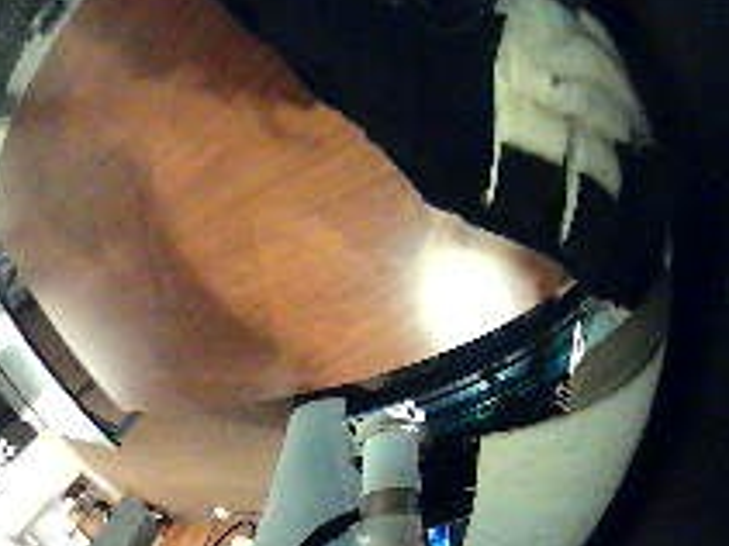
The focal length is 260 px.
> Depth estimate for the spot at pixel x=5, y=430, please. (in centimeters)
100.5
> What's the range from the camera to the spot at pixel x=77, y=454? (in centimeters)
221.1
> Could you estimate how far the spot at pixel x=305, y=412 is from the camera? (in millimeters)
1219
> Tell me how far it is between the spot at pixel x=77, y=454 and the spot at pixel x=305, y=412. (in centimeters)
573.3
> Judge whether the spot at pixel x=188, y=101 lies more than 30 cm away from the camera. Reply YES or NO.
NO
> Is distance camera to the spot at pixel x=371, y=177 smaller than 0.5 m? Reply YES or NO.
YES
